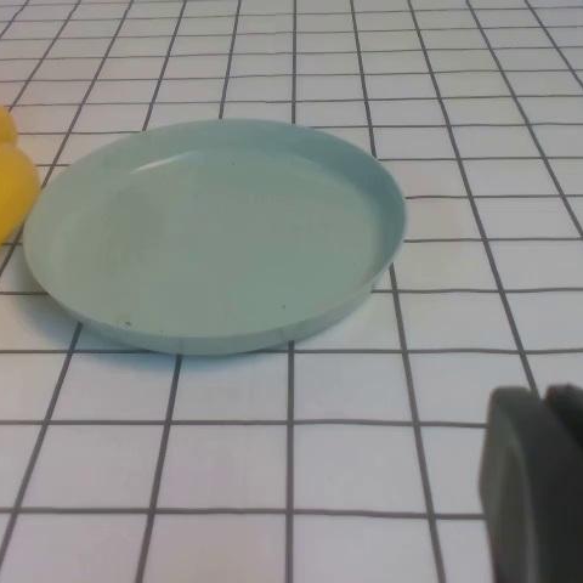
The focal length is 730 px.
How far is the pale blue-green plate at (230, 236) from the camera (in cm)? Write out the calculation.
Real size ≈ 18.8 cm
Opposite edges: (24, 237), (402, 237)
Size in the image = 402 - 24 = 378 px
Distance from the camera = focal length * real size / size in the image = 730 * 18.8 / 378 = 36.3 cm
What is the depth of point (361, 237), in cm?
38.4
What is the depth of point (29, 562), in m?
0.258
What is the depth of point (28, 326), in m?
0.351
